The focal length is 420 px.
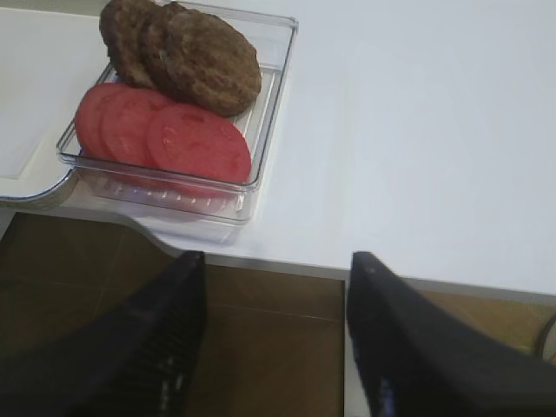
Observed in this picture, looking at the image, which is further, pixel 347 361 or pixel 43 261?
pixel 43 261

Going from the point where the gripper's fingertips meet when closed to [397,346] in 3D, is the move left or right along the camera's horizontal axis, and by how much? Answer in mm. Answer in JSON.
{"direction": "right", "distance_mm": 22}

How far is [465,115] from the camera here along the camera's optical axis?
1.266 ft

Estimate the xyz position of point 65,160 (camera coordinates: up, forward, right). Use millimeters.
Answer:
(22, 272, -137)

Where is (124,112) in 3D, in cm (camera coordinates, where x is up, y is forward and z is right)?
(5.8, 29.9, -10.9)

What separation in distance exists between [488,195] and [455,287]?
8.6 centimetres

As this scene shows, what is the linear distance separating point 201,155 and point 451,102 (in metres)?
0.240

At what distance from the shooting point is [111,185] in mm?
304

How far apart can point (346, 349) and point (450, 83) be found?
0.865 meters

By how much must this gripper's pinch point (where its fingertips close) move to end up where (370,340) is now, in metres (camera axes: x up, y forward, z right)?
(-0.009, -0.023, 0.021)

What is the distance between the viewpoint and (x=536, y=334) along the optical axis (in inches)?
44.51

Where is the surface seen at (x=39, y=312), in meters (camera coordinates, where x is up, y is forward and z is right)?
(-0.306, 1.117, -0.629)

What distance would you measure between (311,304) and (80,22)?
3.026 ft

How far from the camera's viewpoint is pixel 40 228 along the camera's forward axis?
1257 mm

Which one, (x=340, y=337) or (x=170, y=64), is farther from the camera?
(x=340, y=337)

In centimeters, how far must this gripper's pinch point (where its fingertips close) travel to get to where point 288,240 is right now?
17.9

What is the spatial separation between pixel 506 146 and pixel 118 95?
1.037 ft

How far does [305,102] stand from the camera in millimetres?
385

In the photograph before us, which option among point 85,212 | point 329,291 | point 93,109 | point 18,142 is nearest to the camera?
point 93,109

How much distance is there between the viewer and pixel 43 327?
1094 millimetres

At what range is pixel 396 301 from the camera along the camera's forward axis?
0.087 m

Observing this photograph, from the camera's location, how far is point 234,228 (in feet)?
0.999

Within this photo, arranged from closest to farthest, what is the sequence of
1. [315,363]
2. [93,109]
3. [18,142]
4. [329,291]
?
1. [93,109]
2. [18,142]
3. [315,363]
4. [329,291]

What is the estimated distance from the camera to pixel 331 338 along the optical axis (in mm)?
1120

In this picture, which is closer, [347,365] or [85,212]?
[85,212]

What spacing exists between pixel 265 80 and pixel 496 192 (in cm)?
22.0

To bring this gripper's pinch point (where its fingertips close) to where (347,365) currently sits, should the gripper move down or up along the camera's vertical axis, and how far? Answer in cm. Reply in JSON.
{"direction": "down", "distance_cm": 40.7}
